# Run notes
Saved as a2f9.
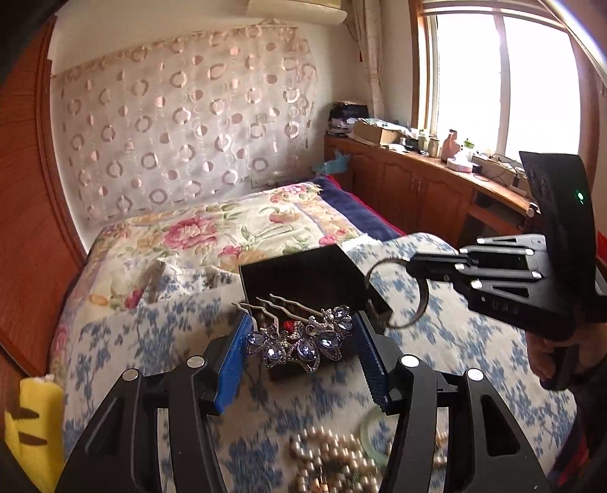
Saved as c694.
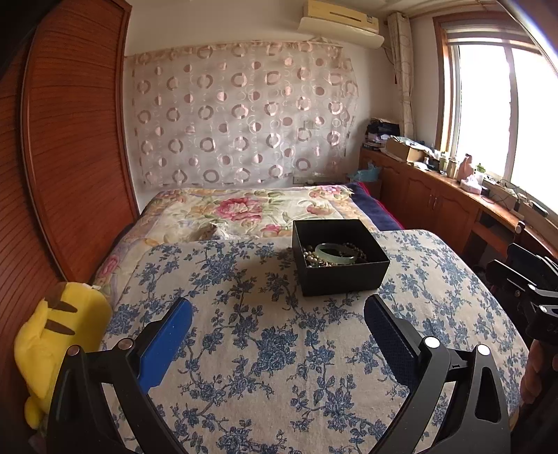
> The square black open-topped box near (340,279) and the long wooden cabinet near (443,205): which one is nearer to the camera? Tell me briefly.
Looks like the square black open-topped box.
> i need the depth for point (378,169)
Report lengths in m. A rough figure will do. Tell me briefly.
That's 1.8 meters.
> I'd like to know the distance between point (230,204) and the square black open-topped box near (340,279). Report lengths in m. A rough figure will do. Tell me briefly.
approx 1.1 meters
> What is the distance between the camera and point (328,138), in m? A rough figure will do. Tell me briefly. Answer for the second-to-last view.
Point (328,138) sits about 2.0 meters away.
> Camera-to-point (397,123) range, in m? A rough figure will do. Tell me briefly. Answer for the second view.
Somewhere near 1.8 meters.
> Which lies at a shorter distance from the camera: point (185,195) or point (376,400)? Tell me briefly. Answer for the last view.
The closer one is point (376,400).
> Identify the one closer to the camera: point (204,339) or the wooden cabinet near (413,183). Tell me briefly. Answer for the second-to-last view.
Looks like point (204,339).
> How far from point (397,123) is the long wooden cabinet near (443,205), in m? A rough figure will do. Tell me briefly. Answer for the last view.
It comes to 1.2 meters.
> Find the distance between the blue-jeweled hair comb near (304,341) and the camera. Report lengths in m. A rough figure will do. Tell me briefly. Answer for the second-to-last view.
0.1 meters or so.
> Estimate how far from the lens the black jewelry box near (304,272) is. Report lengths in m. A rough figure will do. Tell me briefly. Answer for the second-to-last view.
0.3 meters.
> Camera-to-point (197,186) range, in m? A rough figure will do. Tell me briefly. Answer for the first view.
The depth is 1.8 meters.
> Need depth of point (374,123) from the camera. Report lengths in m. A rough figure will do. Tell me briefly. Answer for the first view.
That's 1.5 meters.
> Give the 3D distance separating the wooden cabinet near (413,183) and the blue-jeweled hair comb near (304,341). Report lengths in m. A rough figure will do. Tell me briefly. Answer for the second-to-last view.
That's roughly 1.5 meters.
